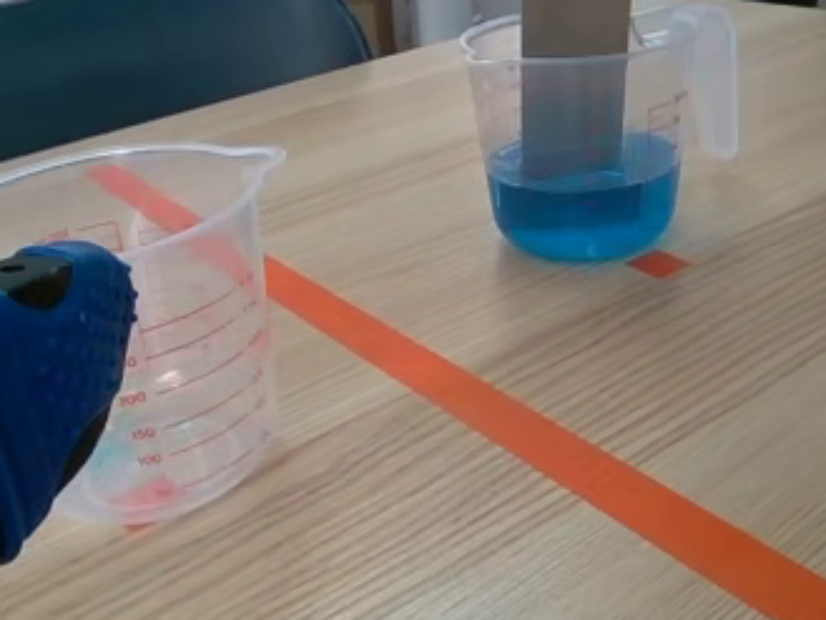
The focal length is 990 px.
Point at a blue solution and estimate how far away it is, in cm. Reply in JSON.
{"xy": [608, 212], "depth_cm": 38.3}
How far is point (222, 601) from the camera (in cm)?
24.7
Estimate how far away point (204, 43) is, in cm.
73.7
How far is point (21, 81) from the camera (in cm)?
68.8
